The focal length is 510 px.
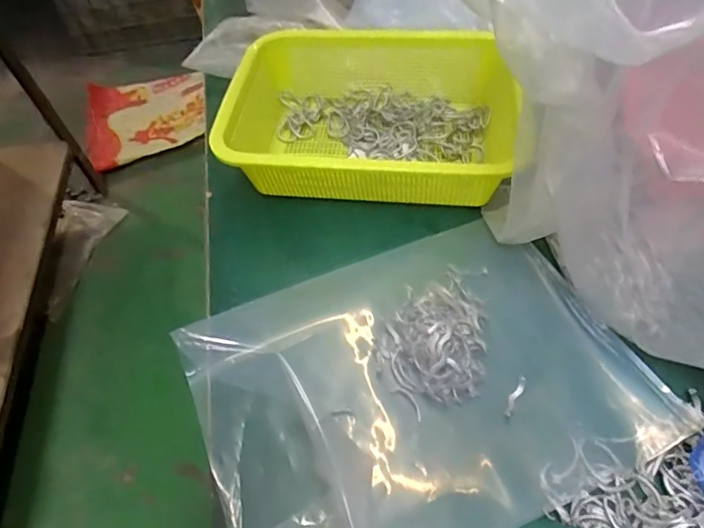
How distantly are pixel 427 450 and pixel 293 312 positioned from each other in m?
0.141

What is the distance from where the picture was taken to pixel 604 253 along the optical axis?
1.326ft

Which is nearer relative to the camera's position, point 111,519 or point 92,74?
point 111,519

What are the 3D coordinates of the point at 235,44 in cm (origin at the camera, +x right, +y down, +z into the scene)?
(-14.0, -26.4, 61.3)

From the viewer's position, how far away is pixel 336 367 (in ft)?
1.252

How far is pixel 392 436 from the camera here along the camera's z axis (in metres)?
0.357

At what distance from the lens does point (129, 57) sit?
1.920 m

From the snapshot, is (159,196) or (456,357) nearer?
(456,357)

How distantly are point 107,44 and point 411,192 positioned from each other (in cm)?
189.5

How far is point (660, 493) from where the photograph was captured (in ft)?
1.040

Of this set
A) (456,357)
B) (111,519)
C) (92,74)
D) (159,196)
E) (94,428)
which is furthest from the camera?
(92,74)

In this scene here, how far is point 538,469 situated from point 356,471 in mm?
119

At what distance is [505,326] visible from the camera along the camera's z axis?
39.6 centimetres

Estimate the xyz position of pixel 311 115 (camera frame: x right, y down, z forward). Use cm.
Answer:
(-4.2, -15.5, 53.3)

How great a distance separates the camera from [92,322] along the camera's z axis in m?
1.245

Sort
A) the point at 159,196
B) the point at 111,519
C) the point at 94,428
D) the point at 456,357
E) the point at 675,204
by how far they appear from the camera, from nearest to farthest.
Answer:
the point at 456,357 → the point at 675,204 → the point at 111,519 → the point at 94,428 → the point at 159,196

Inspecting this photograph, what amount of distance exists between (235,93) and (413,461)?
1.096 ft

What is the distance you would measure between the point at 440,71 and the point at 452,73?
0.040 feet

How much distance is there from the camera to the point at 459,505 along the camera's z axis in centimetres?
31.3

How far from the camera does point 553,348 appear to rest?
383 millimetres

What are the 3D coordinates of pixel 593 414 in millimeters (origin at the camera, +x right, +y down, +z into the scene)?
(167, 104, 354)

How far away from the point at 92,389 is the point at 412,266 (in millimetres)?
1051
